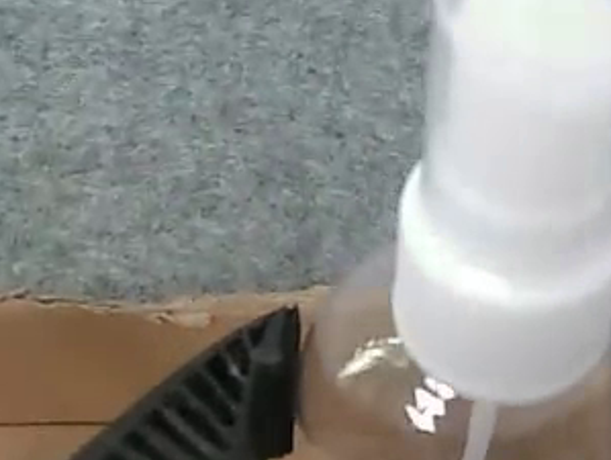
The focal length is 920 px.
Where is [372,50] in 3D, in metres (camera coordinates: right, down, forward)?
(0.020, -0.055, 0.277)

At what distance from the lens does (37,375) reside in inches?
7.92

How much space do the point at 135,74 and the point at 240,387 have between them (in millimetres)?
185

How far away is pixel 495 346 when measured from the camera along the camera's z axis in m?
0.101

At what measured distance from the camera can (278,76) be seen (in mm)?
275

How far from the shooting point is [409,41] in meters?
0.277

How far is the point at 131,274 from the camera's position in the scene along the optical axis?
9.60 inches

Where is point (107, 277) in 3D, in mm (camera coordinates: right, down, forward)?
(-50, 12, 244)

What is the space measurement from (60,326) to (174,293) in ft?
0.181

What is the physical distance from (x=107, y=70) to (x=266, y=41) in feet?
0.158

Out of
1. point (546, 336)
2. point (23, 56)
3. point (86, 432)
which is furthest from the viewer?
point (23, 56)

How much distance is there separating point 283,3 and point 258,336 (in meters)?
0.192

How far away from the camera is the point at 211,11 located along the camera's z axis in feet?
0.956

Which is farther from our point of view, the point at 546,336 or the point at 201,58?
the point at 201,58

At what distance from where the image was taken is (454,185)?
94 millimetres

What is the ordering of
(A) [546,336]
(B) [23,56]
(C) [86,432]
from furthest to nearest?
(B) [23,56] → (C) [86,432] → (A) [546,336]

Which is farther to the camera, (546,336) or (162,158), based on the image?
(162,158)

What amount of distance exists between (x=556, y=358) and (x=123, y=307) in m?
0.101

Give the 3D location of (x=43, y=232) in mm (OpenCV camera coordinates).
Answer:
(-68, 0, 253)

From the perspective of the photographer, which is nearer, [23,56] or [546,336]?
[546,336]

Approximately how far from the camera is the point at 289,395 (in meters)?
0.120

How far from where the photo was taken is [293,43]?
0.925 feet
